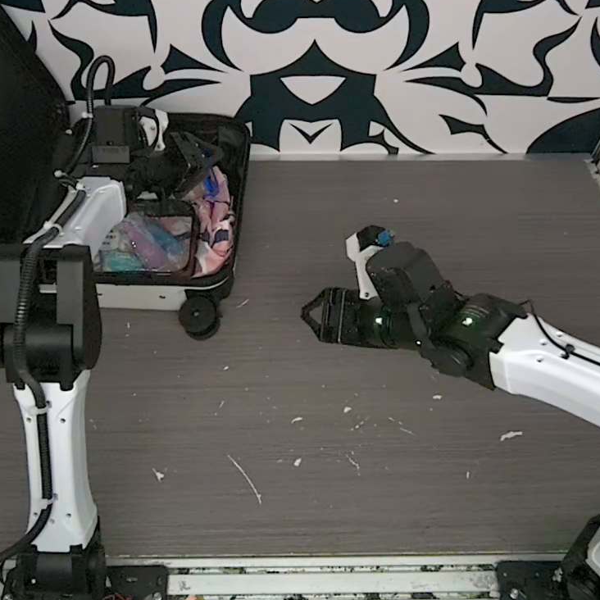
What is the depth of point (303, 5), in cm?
103.5
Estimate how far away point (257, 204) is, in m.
1.20
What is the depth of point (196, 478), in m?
0.85
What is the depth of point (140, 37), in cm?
108.4
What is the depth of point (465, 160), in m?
1.26
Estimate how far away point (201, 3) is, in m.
1.03
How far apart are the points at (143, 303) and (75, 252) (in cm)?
40.5
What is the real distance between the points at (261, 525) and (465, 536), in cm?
26.7
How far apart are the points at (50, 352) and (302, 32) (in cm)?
71.3
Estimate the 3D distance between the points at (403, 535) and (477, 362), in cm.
35.6
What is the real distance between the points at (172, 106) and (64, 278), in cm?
64.9
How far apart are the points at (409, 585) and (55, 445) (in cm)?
46.8
